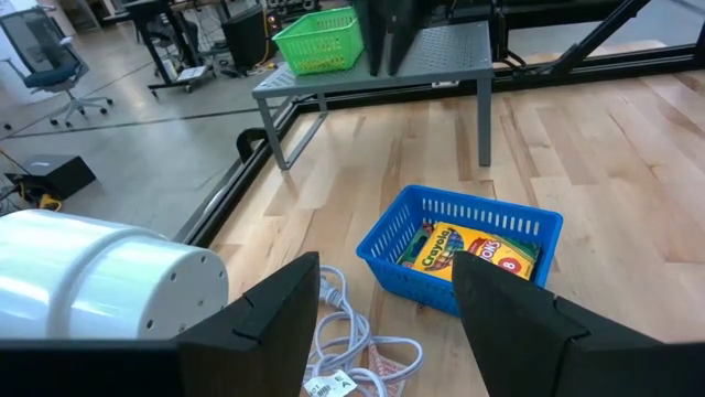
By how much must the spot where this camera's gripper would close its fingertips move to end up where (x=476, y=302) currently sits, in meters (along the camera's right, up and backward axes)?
(0.020, -0.006, 0.020)

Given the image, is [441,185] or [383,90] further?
[383,90]

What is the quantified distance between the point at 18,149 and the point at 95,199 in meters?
2.10

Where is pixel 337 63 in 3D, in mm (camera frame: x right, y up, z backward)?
(-25, 195, -500)

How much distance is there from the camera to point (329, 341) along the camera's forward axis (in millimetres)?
311

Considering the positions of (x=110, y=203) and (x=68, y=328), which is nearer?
(x=68, y=328)

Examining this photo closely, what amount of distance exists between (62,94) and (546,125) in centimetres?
601.2

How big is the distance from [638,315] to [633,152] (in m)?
0.26

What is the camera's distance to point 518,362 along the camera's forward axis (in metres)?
0.07

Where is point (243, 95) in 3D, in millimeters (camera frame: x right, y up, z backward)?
(-1201, 1148, -3834)

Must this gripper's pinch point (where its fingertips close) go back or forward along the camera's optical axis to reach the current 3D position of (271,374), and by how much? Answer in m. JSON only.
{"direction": "back", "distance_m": 0.046}

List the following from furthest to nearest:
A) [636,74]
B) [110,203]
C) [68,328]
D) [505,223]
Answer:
[110,203], [636,74], [505,223], [68,328]

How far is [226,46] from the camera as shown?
4699mm

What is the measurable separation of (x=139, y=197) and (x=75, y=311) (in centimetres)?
263.1

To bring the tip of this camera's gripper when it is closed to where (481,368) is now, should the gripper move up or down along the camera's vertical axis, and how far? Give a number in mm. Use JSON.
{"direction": "down", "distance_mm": 22}

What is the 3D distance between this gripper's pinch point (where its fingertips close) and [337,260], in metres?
0.29

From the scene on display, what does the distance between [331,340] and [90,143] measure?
4.15 metres

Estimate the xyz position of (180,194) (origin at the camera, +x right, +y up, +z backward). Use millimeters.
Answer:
(-1180, 50, -2392)

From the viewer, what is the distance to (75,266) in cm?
21.6

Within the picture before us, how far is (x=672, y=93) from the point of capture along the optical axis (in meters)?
0.55

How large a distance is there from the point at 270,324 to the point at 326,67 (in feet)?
1.62

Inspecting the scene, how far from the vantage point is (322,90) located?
1.564 feet

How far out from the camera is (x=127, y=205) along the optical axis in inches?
95.13

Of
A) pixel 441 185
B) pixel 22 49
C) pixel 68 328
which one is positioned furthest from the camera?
pixel 22 49

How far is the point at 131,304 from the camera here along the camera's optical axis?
20.4 cm

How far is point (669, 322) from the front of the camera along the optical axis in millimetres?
275

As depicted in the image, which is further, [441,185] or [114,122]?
[114,122]
